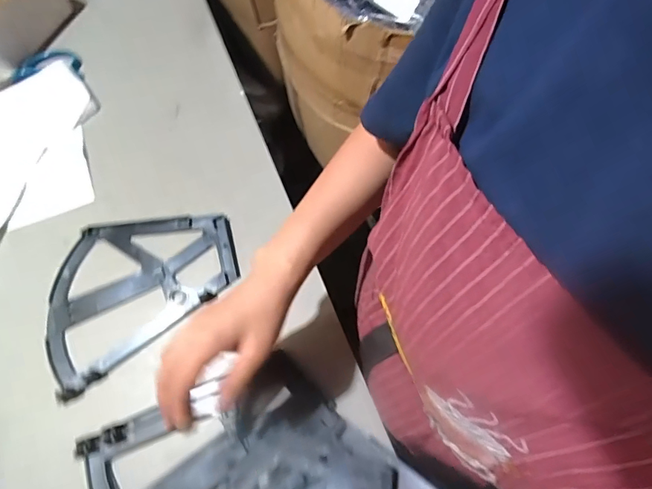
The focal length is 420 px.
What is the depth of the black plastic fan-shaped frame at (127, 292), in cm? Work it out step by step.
Endpoints: (46, 352), (228, 219)
Actual size: about 29.7 cm
Size in the image = sqrt((228 - 46)^2 + (352 - 219)^2) = 225 px
Distance = focal length * actual size / size in the image = 420 * 29.7 / 225 = 55.4 cm
